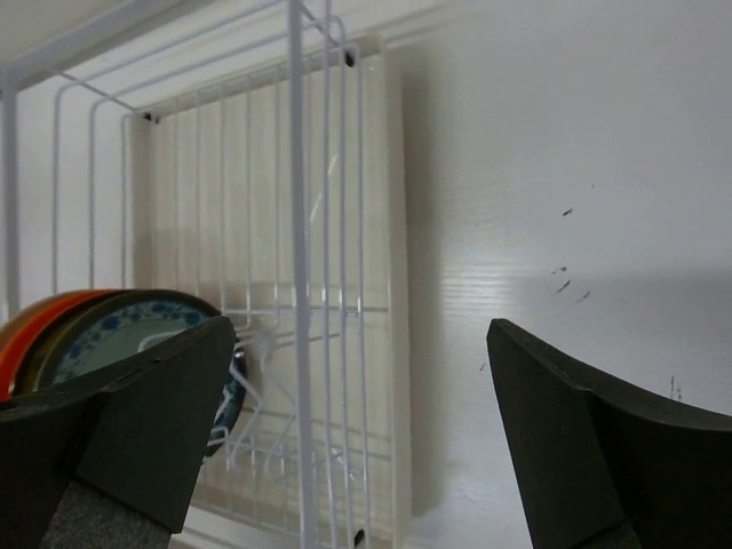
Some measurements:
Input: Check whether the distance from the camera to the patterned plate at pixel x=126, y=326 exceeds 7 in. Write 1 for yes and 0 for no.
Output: 1
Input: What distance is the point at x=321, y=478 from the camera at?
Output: 14.4 in
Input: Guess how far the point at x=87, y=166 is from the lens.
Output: 22.0 in
